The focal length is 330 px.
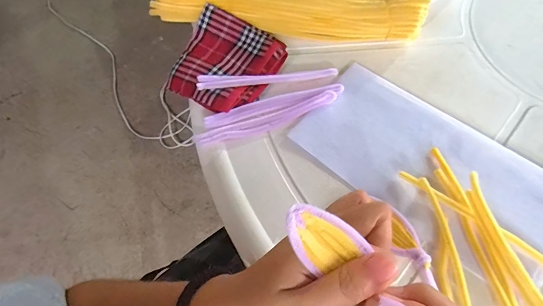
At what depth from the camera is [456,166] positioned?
301 mm

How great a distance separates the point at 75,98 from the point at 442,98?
1354mm

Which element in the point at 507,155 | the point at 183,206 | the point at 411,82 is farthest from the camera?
the point at 183,206

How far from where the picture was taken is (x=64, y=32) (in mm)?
1478

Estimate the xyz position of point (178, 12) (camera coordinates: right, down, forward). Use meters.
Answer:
(-0.109, -0.164, 0.383)

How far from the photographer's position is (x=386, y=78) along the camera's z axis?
0.35 m

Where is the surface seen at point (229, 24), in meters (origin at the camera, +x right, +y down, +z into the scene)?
(-0.047, -0.146, 0.371)

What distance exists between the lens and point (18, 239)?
3.518 ft

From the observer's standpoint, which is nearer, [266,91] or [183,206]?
[266,91]

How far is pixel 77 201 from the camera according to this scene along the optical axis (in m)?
1.11

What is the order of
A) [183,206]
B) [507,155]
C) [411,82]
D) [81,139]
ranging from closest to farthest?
[507,155] < [411,82] < [183,206] < [81,139]

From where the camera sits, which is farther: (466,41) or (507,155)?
(466,41)

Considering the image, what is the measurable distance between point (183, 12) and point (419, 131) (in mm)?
294

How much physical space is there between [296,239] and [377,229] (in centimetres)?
5.7

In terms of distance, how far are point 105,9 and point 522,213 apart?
1.80 metres

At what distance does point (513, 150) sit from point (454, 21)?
0.17 m

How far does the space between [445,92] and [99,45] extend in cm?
147.8

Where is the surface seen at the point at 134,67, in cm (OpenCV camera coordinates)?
(-55.0, -34.1, 130.9)

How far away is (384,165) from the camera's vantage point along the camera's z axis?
311mm

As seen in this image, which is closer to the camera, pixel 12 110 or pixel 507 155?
pixel 507 155

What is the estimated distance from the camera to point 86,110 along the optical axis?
1.26 m

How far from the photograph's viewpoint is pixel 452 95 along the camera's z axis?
13.45 inches

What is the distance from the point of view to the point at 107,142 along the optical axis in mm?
1206
